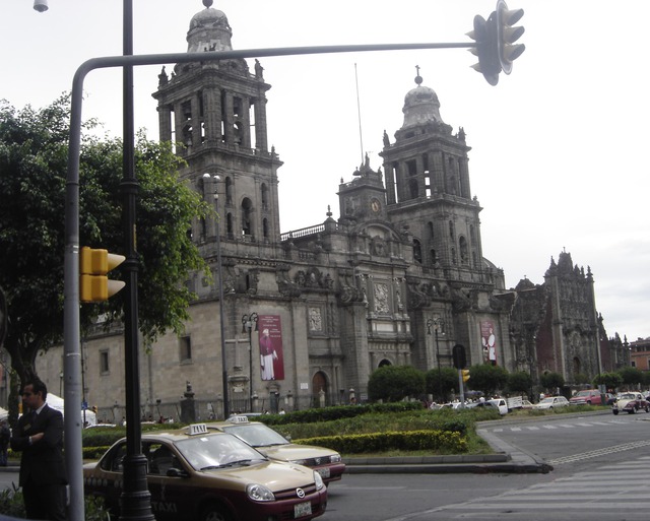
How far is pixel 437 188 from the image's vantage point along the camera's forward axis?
76.6 meters

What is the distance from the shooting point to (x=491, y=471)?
61.2ft

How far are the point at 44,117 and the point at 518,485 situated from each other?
53.7 feet

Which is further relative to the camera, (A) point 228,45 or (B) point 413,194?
(B) point 413,194

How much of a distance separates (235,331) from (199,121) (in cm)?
1485

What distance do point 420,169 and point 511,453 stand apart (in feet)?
193

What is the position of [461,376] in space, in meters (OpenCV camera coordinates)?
(5.36, 4.54, 34.47)

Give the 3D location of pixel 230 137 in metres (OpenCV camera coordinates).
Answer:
(-6.31, -8.16, 58.41)

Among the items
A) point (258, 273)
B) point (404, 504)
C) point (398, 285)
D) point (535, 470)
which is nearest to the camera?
point (404, 504)

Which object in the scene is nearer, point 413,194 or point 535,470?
point 535,470

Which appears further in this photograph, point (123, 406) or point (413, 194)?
point (413, 194)

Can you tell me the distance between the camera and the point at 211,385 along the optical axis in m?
54.7

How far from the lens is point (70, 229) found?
36.4 feet

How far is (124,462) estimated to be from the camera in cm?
1135

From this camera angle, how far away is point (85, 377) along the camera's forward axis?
64.2 meters

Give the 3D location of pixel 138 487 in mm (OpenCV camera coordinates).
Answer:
(-2346, 2864, 11070)

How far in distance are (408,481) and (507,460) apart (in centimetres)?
231

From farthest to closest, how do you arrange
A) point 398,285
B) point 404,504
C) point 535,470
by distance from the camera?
point 398,285 > point 535,470 > point 404,504

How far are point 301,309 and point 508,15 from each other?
1932 inches

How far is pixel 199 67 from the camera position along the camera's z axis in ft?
194

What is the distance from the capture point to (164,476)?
1266cm

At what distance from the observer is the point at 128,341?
1157 cm

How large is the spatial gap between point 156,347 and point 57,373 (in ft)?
42.0
